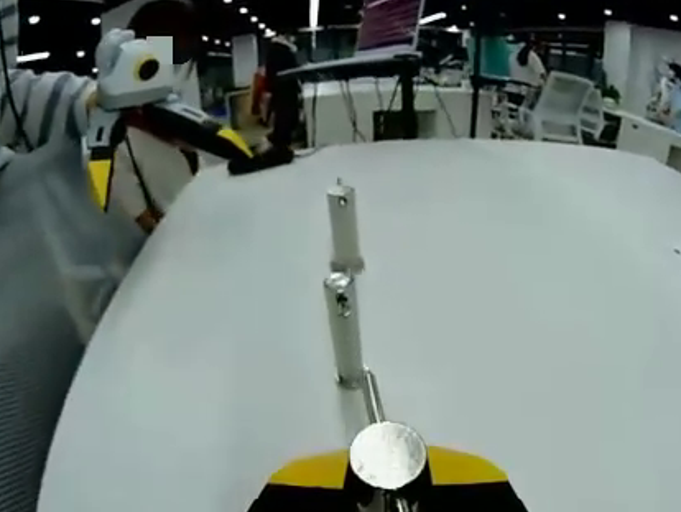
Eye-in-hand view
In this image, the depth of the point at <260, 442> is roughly 148 millimetres.
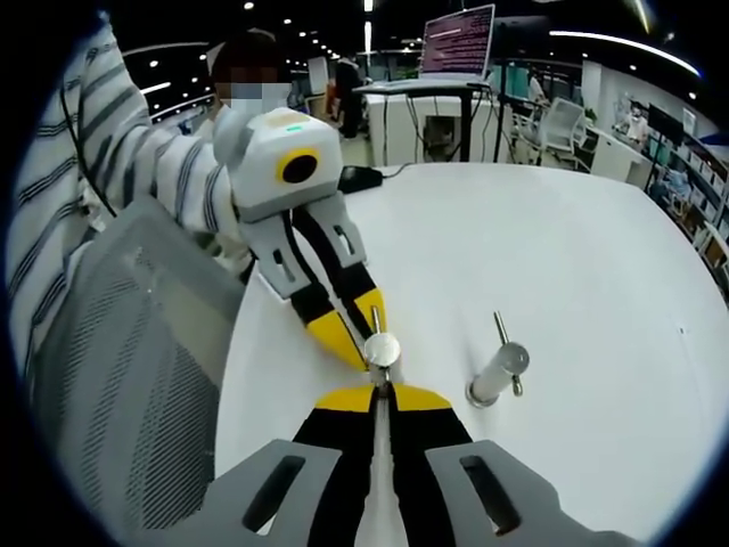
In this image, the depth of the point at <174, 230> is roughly 187 millimetres.
